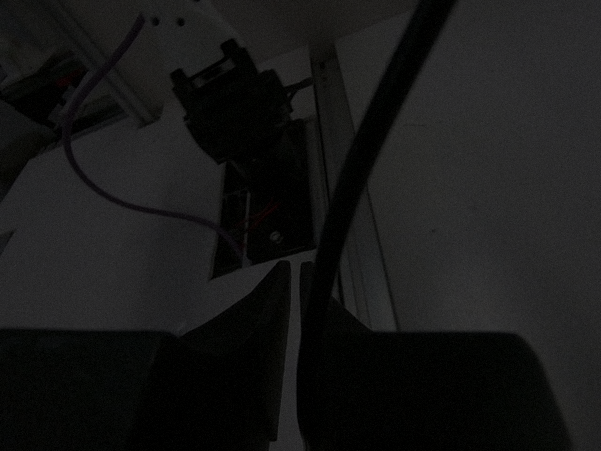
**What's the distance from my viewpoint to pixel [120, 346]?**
3.3 cm or so.

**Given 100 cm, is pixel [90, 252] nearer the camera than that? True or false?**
True

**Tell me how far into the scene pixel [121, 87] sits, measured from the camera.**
About 58.2 cm from the camera.

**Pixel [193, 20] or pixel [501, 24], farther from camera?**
Looks like pixel [501, 24].

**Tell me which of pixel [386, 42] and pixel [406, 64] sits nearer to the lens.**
Pixel [406, 64] is closer.

